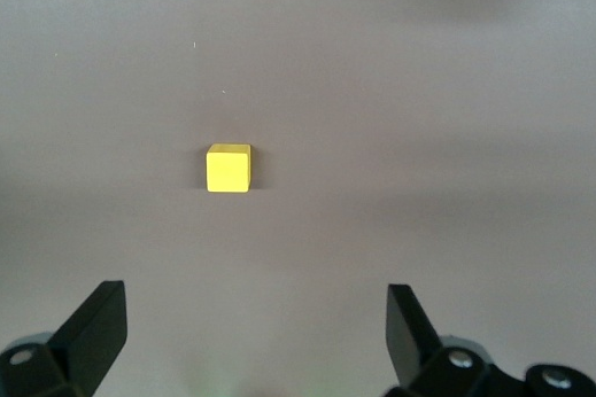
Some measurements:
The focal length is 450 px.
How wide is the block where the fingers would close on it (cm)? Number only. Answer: 5.4
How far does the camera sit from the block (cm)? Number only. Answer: 53.4
